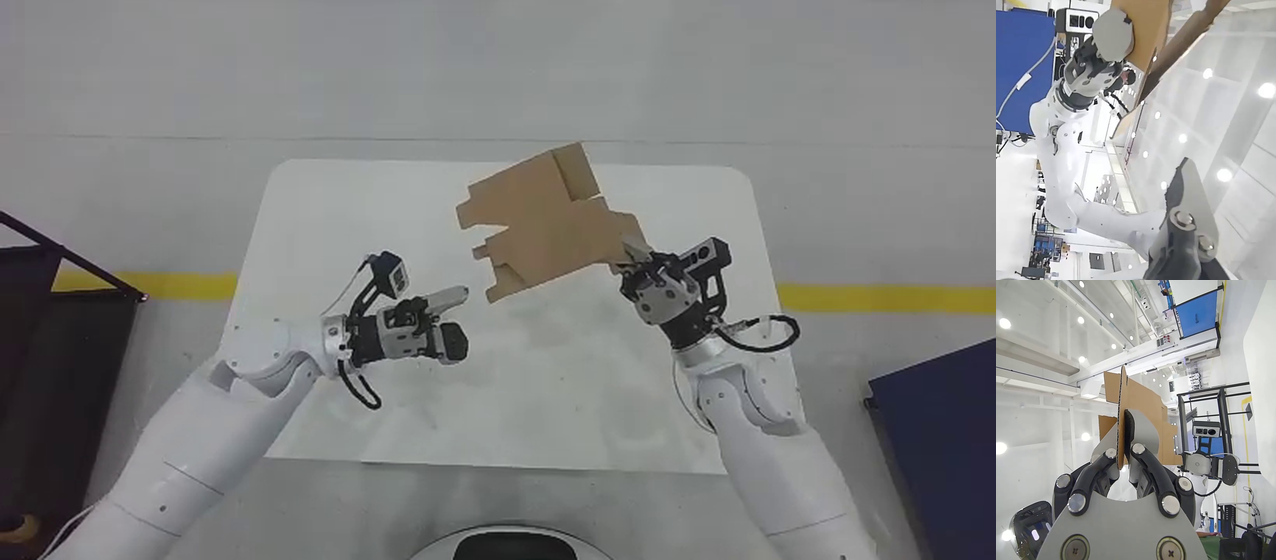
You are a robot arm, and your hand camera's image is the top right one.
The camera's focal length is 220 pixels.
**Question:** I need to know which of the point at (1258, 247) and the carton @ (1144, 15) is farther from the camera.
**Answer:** point at (1258, 247)

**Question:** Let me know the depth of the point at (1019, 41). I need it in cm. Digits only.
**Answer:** 98.2

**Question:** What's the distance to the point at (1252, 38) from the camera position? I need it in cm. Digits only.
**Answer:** 579.7

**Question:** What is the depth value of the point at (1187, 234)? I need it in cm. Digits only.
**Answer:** 8.6

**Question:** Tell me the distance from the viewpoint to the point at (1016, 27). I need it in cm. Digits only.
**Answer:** 95.9

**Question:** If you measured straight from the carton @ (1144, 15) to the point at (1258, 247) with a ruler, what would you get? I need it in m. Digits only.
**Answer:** 5.712

